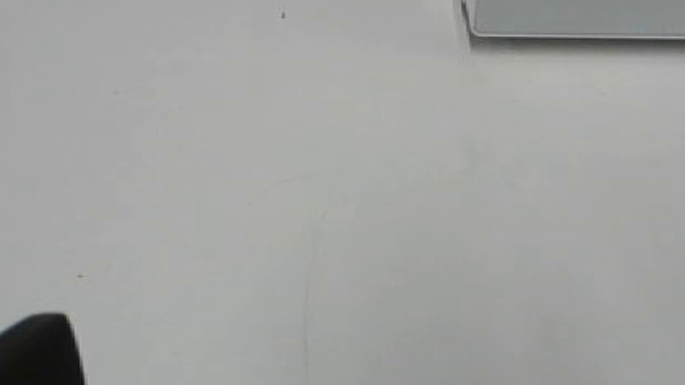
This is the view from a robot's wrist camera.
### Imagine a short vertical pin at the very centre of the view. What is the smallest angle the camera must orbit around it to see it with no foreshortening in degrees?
About 50°.

